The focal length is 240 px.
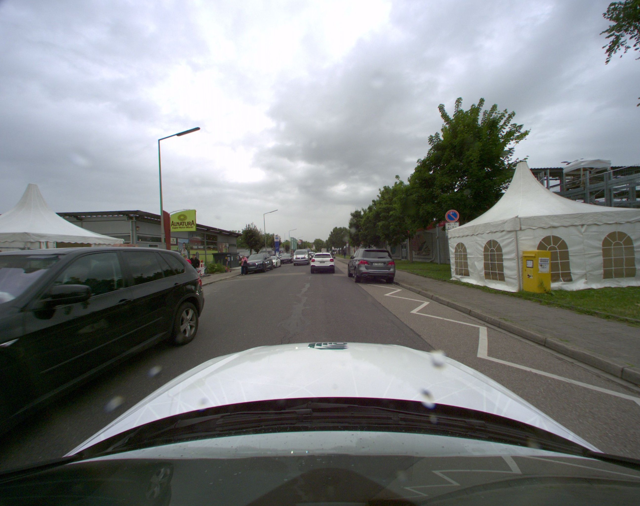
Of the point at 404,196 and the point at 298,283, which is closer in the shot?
the point at 298,283

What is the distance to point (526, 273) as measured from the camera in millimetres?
7169

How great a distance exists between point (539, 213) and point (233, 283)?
44.3 ft

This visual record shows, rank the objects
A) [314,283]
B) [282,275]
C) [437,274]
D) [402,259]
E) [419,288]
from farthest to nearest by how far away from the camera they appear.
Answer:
[402,259] → [282,275] → [437,274] → [314,283] → [419,288]

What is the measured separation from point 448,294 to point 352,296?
3279 millimetres

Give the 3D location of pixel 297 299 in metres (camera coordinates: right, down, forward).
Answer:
(-0.89, 1.54, 7.83)

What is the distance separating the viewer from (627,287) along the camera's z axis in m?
7.00

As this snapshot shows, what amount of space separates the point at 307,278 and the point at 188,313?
9652mm

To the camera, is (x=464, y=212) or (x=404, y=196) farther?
(x=404, y=196)

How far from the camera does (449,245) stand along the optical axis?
1136 cm

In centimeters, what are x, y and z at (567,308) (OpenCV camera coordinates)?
(575, 134, 568)

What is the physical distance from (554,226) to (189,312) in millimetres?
10181

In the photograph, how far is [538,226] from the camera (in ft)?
24.2

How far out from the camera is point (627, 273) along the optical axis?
800 centimetres

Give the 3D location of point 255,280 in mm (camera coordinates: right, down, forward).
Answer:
(-4122, 1687, 14280)

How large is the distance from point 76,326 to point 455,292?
9294 mm

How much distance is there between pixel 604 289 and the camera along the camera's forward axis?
6.93 m

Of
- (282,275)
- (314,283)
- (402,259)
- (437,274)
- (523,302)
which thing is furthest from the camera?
(402,259)

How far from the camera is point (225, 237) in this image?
36297 millimetres

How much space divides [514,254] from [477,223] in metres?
2.18

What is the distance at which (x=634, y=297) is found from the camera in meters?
5.85

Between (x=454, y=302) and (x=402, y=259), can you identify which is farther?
(x=402, y=259)

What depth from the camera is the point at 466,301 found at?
22.9ft
